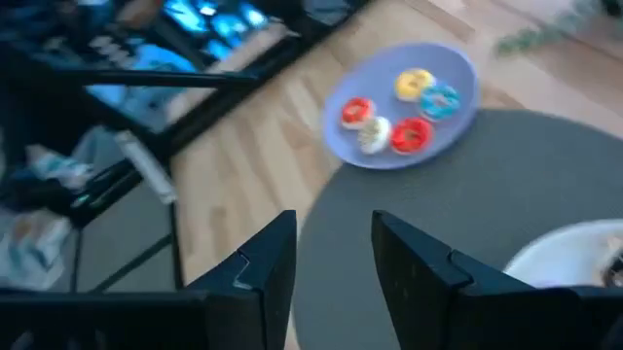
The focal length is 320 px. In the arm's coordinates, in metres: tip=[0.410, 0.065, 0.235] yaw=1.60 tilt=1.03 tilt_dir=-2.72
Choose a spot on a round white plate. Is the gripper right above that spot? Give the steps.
Round white plate: at (560, 255)
Spot straight below the gripper: (464, 314)
Offset right in the picture ~ 0.085 m
Offset up in the picture ~ 0.040 m
Picture right, in the arm's axes = (cos(yaw), sin(yaw)) = (cos(1.60), sin(1.60)) = (-0.029, 1.000)
Picture up, in the arm's axes = (-sin(yaw), cos(yaw)) = (-1.000, -0.029)
Move = offset right * picture right + offset up * picture up = 0.085 * (-0.029, 1.000) + 0.040 * (-1.000, -0.029) = (-0.042, 0.084) m
Target = tip + move = (0.410, 0.065) + (-0.042, 0.084) = (0.368, 0.149) m
Length of the move = sqrt((-0.042)**2 + 0.084**2) = 0.094 m
Lined up (within 0.02 m)? 0.094 >= 0.02, so no
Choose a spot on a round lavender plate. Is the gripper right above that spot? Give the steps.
Round lavender plate: at (448, 62)
Spot straight below the gripper: (464, 314)
Offset right in the picture ~ 0.051 m (measured parallel to the ground, though from here the point appears left of the landing spot)
Offset up in the picture ~ 0.287 m
Picture right, in the arm's axes = (cos(yaw), sin(yaw)) = (cos(1.60), sin(1.60)) = (-0.029, 1.000)
Picture up, in the arm's axes = (-sin(yaw), cos(yaw)) = (-1.000, -0.029)
Move = offset right * picture right + offset up * picture up = 0.051 * (-0.029, 1.000) + 0.287 * (-1.000, -0.029) = (-0.288, 0.043) m
Target = tip + move = (0.410, 0.065) + (-0.288, 0.043) = (0.122, 0.108) m
Length of the move = sqrt((-0.288)**2 + 0.043**2) = 0.291 m
Lined up (within 0.02 m)? 0.291 >= 0.02, so no
